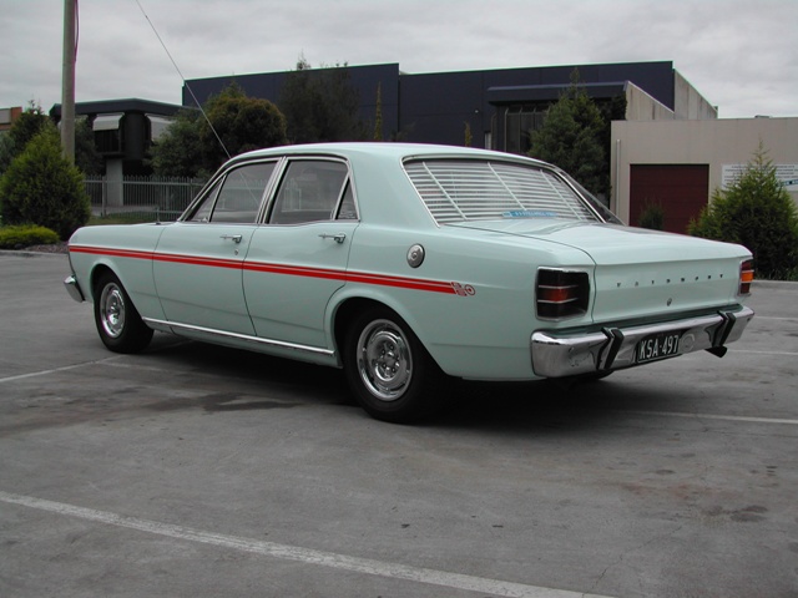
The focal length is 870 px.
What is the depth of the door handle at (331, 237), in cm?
420.1
